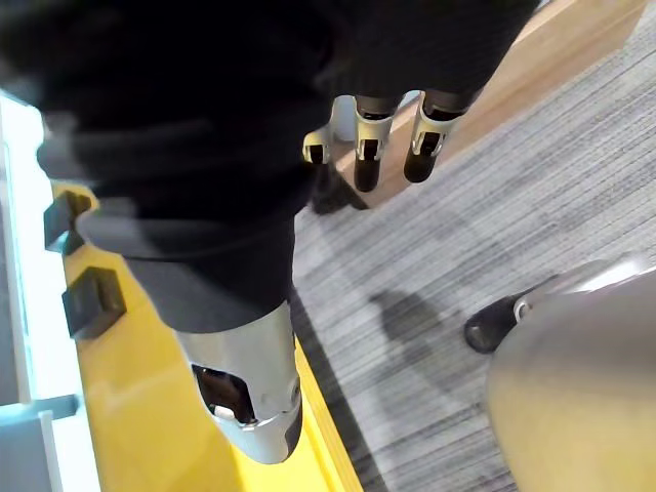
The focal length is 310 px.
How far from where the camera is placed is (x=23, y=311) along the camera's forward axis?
2.761ft

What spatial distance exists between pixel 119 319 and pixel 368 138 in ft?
2.184

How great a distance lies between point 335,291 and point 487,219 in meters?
0.328

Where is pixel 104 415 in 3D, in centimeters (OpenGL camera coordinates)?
(-42.2, -31.3, -60.5)

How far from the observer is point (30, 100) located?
0.043m

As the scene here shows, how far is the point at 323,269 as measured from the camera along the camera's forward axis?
0.700m

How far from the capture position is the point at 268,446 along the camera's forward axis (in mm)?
86

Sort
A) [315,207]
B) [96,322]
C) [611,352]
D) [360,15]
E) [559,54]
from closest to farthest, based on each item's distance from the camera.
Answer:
[360,15] < [611,352] < [559,54] < [96,322] < [315,207]

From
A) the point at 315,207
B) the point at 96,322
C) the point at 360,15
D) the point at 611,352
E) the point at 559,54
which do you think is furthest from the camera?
the point at 315,207

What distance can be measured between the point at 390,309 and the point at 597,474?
48.9cm

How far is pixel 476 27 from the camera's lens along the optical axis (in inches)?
2.41

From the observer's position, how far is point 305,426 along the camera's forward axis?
0.432 m

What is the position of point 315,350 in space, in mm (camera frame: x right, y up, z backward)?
(-8, -204, -674)

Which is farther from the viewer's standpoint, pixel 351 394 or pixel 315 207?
pixel 315 207

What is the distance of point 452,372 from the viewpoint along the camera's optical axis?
55.3 cm

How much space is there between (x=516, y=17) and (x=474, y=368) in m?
0.585

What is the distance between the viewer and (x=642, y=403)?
4.74 inches

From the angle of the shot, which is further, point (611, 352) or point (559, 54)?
point (559, 54)

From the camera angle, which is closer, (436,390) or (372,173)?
(372,173)

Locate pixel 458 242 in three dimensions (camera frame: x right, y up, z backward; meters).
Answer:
(0.266, 0.027, -0.588)

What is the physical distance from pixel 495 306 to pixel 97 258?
32.22 inches

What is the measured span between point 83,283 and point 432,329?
69.1cm

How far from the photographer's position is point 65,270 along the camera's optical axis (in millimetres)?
724
